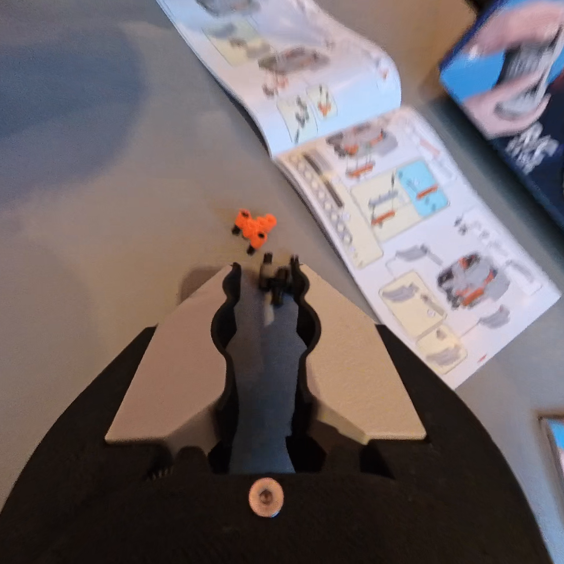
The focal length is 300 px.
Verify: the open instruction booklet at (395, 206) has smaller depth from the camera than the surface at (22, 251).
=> nope
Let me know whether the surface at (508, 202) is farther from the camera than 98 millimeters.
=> yep
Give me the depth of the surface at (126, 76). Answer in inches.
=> roughly 8.3 inches
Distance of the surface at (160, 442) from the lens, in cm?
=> roughly 6.1 centimeters
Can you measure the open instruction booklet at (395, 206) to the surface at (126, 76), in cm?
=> roughly 21.1 centimeters
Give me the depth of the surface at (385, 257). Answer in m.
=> roughly 0.196 meters
